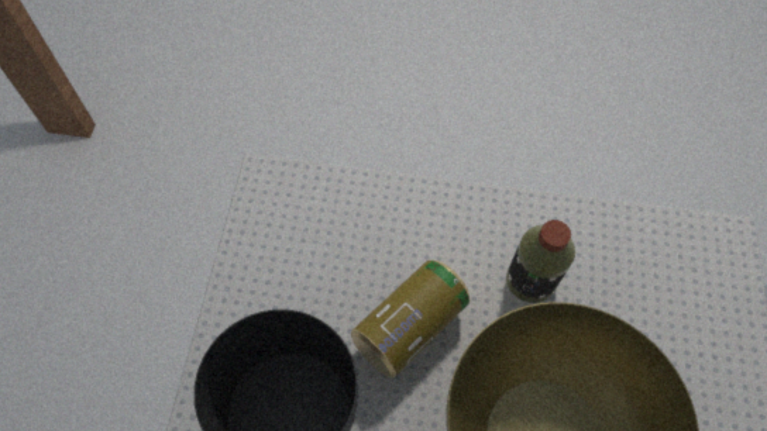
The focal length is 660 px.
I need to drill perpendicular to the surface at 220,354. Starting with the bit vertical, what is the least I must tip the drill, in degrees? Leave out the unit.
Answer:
88
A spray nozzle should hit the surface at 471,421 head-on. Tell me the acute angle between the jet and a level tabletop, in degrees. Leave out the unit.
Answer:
43
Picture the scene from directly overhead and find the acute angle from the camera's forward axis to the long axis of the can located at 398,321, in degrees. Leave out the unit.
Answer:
43
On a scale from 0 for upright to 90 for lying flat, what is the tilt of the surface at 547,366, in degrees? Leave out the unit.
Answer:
47
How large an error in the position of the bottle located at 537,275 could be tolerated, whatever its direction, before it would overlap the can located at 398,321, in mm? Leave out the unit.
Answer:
57
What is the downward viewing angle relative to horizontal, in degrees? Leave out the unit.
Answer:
61
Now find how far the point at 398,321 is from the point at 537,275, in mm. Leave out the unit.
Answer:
154
